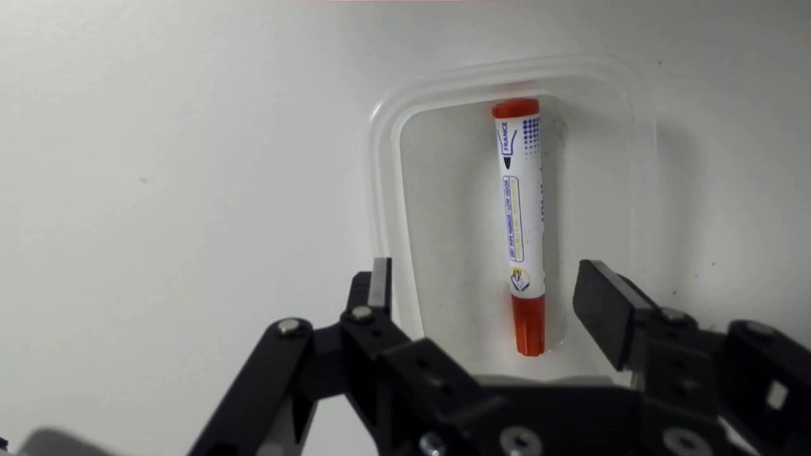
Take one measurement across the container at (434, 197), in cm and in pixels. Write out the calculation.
Real size ≈ 14.6 cm
Edge pixels: (371, 228), (654, 212)
Size in the image = √((654 - 371)² + (228 - 212)²) = 283 px
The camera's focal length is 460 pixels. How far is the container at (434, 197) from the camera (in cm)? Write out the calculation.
Depth = focal length × real size / size in the image = 460 × 14.6 / 283 = 23.7 cm
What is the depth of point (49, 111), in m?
0.213
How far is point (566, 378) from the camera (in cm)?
26.7
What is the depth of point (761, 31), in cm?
21.5
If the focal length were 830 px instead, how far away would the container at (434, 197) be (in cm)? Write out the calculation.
Depth = focal length × real size / size in the image = 830 × 14.6 / 283 = 42.8 cm
